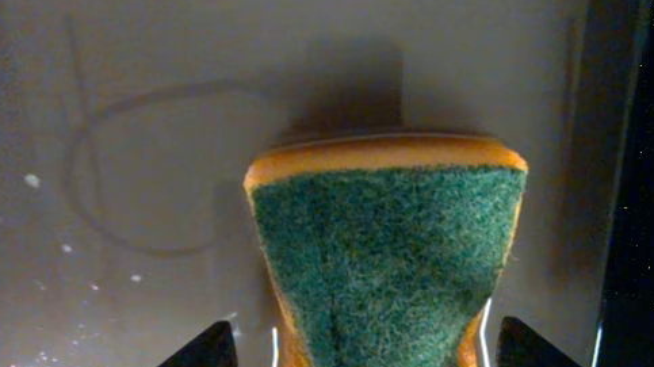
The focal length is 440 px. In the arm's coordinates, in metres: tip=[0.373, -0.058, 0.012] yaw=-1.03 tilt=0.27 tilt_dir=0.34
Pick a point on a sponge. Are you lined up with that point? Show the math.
Sponge: at (389, 268)
Spot straight below the gripper: (366, 343)
Offset right in the image ≈ 0.004 m
Offset up in the image ≈ 0.019 m
Image right, in the arm's axes = (cos(yaw), sin(yaw)) = (cos(-1.03), sin(-1.03)) = (0.515, -0.857)
Image up, in the arm's axes = (-sin(yaw), cos(yaw)) = (0.857, 0.515)
Move = offset right · image right + offset up · image up = 0.004 · (0.515, -0.857) + 0.019 · (0.857, 0.515) = (0.018, 0.006) m
Target = tip + move = (0.373, -0.058) + (0.018, 0.006) = (0.391, -0.052) m
Distance to move = √(0.018² + 0.006²) = 0.019 m
Lined up (within 0.02 m)? 0.019 < 0.02, so yes
